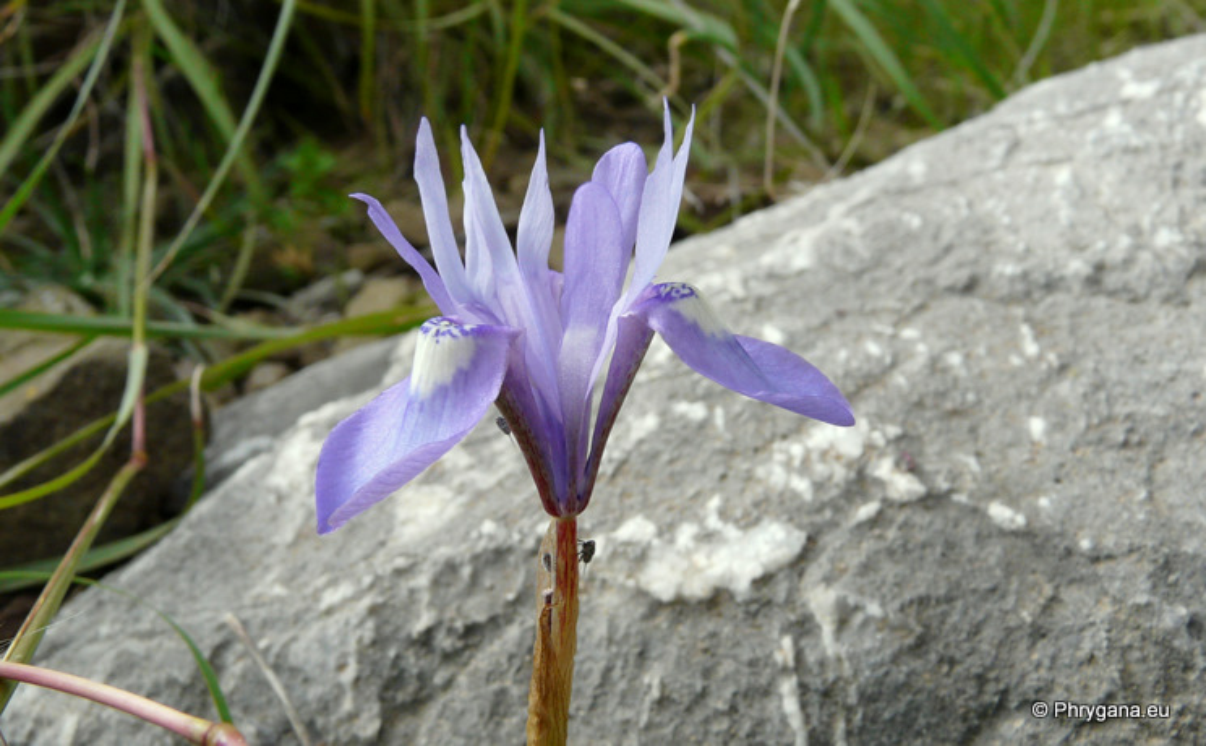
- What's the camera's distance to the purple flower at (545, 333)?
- 16.9 centimeters or so.
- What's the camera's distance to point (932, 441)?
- 24.2 centimeters or so.
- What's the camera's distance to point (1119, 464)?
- 23.2 centimeters or so.
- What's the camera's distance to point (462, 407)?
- 15.5 centimeters or so.
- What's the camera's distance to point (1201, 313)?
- 25.1 centimeters or so.
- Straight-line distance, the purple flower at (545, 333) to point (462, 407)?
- Roughly 1.8 centimeters.
